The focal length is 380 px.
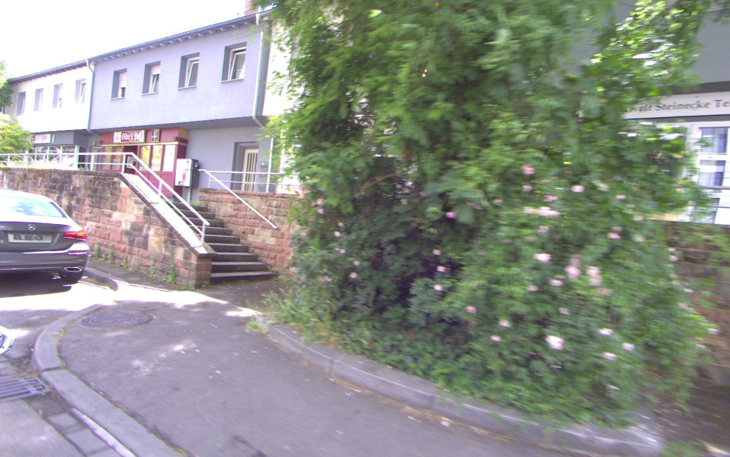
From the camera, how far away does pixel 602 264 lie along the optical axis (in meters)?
3.03

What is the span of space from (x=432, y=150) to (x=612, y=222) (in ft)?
4.90

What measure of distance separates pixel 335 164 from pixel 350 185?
0.42m

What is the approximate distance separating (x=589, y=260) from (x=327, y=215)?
2.54 metres

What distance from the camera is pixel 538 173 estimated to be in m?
2.89

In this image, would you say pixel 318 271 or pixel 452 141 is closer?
pixel 452 141

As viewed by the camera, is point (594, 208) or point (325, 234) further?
point (325, 234)

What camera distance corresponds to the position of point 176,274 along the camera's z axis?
6.76 metres

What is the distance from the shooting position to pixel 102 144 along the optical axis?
18.0m

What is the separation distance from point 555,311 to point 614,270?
2.03 feet

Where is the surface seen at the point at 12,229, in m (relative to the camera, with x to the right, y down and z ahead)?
(-4.71, -0.12, 5.00)

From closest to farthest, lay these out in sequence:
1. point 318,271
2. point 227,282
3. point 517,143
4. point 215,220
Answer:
1. point 517,143
2. point 318,271
3. point 227,282
4. point 215,220

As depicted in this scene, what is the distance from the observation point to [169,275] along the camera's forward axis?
6724mm

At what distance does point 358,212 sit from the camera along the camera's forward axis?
4215mm

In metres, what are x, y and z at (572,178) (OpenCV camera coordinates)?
(1.79, -0.50, 3.26)

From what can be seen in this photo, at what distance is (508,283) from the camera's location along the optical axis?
2642 millimetres

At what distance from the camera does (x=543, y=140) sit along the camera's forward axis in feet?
8.53

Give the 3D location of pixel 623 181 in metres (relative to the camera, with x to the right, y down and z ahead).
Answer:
(2.20, -0.47, 3.21)

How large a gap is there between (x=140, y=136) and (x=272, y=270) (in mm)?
12023

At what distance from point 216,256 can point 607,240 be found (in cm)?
589

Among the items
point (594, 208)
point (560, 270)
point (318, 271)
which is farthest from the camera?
point (318, 271)

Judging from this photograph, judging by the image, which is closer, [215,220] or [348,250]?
[348,250]

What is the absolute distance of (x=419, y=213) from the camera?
11.6ft
